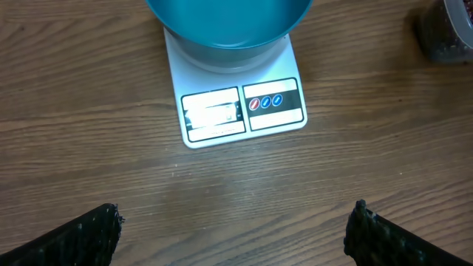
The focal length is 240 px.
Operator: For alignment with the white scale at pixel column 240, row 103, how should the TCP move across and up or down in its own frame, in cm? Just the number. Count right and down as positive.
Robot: (+0.4, +2.1)
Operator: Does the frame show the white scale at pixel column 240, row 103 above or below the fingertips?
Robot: above
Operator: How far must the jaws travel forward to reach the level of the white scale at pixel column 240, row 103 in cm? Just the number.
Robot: 20.1
